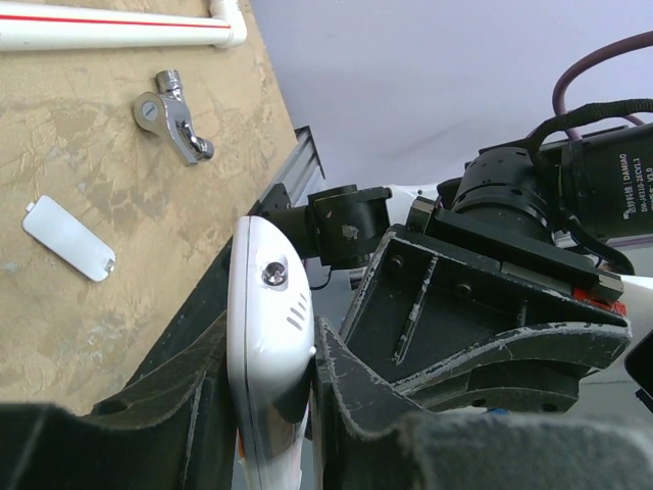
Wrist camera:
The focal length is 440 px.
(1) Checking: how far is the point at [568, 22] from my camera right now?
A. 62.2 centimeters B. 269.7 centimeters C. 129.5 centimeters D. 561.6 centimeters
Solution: A. 62.2 centimeters
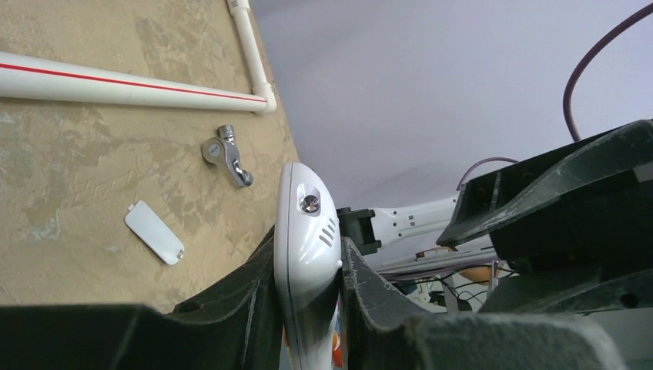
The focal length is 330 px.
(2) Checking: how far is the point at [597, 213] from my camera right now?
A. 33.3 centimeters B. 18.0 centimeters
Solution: B. 18.0 centimeters
